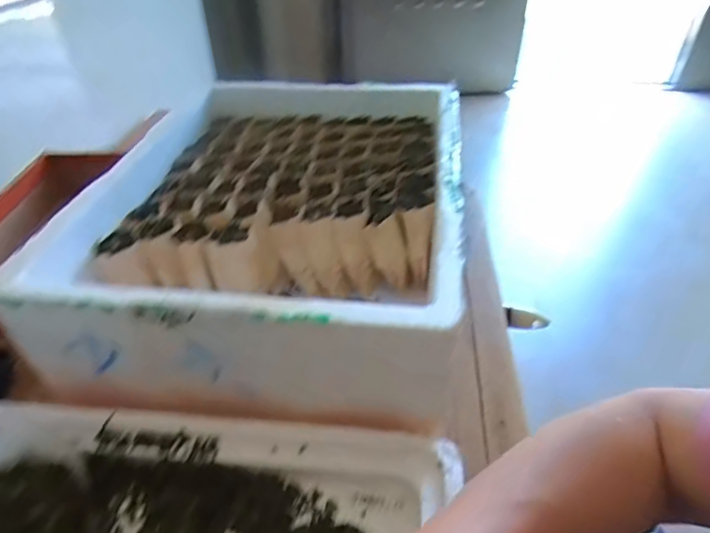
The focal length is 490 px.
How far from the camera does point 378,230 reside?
500 mm

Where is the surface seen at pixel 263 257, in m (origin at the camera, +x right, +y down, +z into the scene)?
(-0.096, -0.009, 0.507)

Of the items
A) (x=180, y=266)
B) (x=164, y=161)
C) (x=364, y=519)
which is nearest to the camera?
(x=364, y=519)

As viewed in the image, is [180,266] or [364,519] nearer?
[364,519]

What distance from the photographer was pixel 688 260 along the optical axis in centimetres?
161.2

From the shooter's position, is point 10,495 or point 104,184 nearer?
point 10,495

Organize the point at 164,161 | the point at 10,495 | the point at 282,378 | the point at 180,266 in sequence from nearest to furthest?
the point at 10,495 → the point at 282,378 → the point at 180,266 → the point at 164,161

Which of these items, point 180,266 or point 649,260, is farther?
point 649,260

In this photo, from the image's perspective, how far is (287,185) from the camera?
1.823ft

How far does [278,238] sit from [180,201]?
0.129 m

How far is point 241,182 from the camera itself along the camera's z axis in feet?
1.831

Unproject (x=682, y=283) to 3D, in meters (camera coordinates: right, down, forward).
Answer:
(1.078, 0.057, 1.597)

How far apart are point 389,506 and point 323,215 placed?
0.922 feet

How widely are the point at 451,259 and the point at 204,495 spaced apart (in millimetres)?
265

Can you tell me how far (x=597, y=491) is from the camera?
0.775 ft

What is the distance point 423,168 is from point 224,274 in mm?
253

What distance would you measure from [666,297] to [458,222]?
57.60 inches

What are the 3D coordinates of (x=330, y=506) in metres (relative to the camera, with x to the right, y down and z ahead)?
(-0.019, 0.185, 0.374)

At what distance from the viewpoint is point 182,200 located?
0.551 metres

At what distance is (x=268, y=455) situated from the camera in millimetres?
389

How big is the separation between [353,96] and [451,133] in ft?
0.671

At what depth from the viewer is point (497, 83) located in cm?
261.9

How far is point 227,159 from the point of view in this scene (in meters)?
0.605
